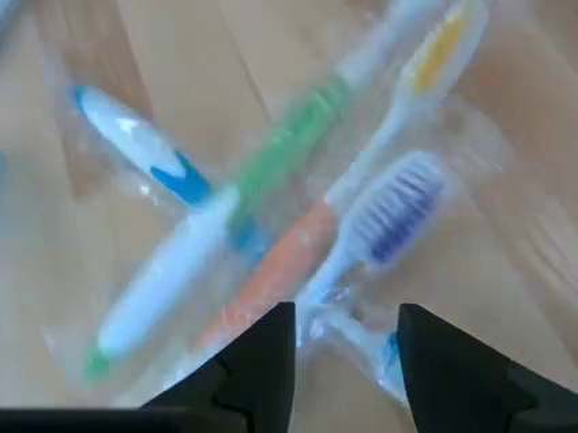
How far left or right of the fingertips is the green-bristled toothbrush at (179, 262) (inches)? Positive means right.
-2.1

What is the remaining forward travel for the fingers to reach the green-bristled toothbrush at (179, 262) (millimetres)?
44

